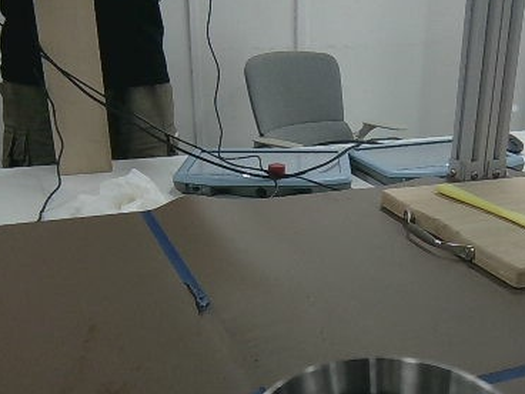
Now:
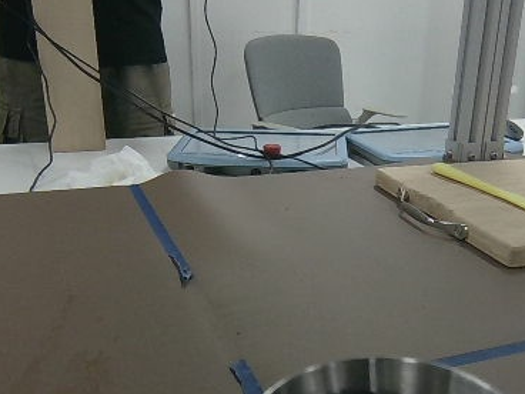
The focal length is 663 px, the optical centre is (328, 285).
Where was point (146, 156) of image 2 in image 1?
[153, 178]
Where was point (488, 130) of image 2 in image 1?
[490, 148]
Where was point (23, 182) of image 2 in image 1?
[33, 205]
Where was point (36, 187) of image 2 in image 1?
[46, 211]
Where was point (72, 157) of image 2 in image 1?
[80, 180]
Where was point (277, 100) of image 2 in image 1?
[278, 116]
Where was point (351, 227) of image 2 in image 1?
[360, 250]
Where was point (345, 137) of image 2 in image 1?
[348, 154]
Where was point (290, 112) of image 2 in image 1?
[290, 127]
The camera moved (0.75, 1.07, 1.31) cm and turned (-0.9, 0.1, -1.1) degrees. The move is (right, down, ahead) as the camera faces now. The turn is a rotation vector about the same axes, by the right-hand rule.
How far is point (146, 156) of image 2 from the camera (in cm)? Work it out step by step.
In image 1: (153, 178)
Lens distortion: small
With the camera's turn undone = (153, 178) rotated by (0.9, -0.1, 1.1) degrees = (153, 164)
Parallax in y = 164 - 156 = 8 px, too small to triangulate
Estimated depth ≈ 118.4 cm
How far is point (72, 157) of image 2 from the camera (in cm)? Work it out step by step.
In image 1: (80, 180)
Lens distortion: small
With the camera's turn undone = (80, 180) rotated by (0.9, -0.1, 1.1) degrees = (80, 164)
Parallax in x = 80 - 72 = 8 px, too small to triangulate
Estimated depth ≈ 115.4 cm
